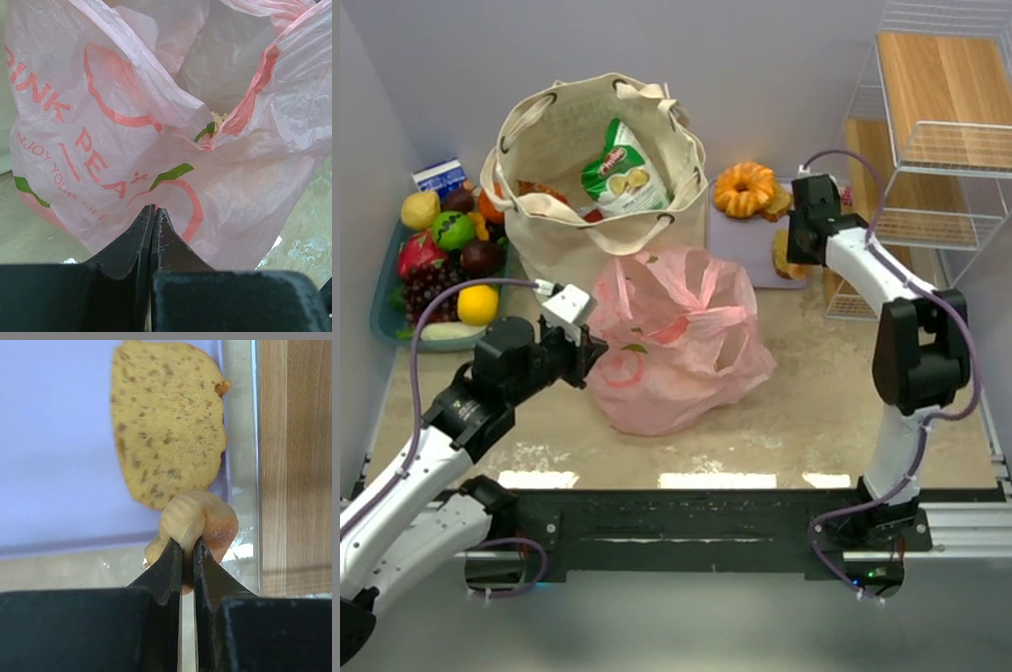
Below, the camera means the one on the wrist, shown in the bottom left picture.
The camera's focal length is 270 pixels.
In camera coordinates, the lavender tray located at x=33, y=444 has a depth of 21.2 cm.
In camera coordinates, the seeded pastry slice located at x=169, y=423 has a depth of 18.7 cm.
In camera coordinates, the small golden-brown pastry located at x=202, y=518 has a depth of 13.6 cm.
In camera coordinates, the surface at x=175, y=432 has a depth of 18.7 cm.
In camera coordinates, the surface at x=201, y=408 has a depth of 18.3 cm.
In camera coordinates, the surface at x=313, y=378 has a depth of 19.1 cm.
